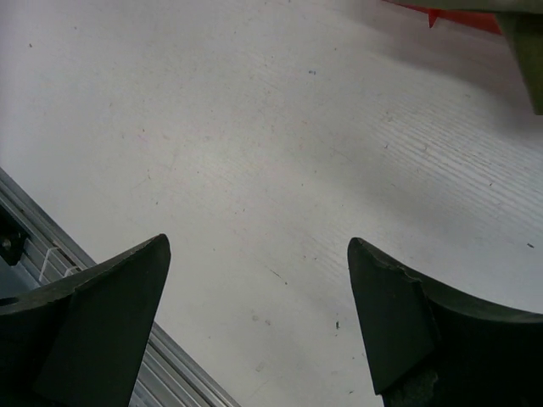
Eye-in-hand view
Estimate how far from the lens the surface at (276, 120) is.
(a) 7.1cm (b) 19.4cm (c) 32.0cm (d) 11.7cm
(c) 32.0cm
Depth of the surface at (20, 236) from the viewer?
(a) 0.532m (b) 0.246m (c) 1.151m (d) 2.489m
(a) 0.532m
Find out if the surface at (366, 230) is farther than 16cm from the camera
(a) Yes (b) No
(a) Yes
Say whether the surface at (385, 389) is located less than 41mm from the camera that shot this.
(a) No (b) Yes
(a) No
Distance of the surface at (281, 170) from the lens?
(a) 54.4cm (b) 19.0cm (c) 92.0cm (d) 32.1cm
(d) 32.1cm
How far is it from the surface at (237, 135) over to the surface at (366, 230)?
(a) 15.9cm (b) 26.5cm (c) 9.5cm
(a) 15.9cm
